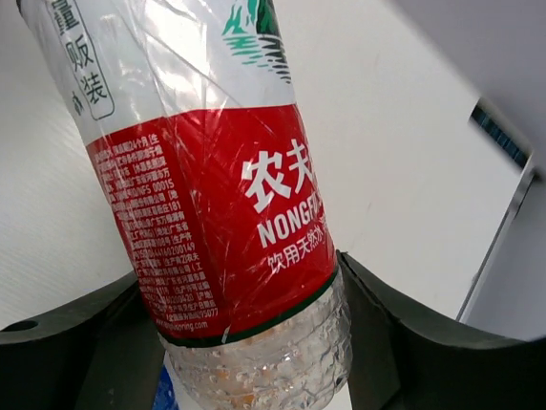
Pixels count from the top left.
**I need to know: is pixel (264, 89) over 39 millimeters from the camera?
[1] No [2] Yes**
[2] Yes

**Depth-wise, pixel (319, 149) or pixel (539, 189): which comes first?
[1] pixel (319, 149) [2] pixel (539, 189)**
[1] pixel (319, 149)

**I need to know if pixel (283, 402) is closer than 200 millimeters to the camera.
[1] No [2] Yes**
[2] Yes

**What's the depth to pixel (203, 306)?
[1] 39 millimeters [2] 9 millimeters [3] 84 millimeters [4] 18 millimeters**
[3] 84 millimeters

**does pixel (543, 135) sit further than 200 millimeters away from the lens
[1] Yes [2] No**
[1] Yes

